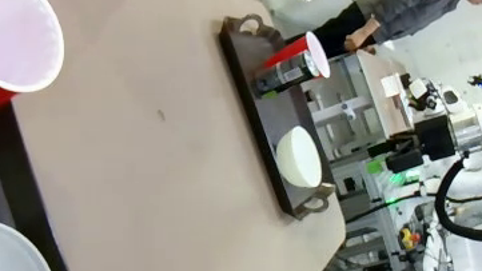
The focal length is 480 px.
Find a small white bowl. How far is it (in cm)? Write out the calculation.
Pixel: (297, 156)
Opposite edges: (288, 131), (307, 187)
Apparent size = √((307 - 288)² + (187 - 131)²) = 59 px
Physical size ≈ 11.3 cm
Depth = focal length × physical size / apparent size = 480 × 11.3 / 59 = 91.9 cm
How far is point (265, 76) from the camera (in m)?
0.870
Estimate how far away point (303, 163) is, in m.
0.905
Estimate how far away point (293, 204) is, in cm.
88.4
